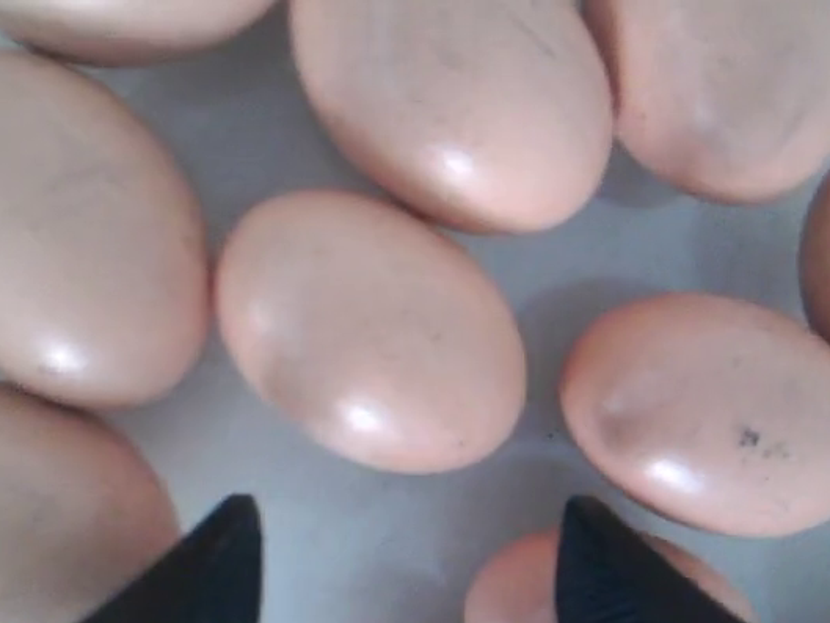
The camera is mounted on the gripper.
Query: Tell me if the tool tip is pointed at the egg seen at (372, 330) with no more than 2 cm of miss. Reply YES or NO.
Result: NO.
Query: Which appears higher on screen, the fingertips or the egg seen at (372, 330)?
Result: The egg seen at (372, 330).
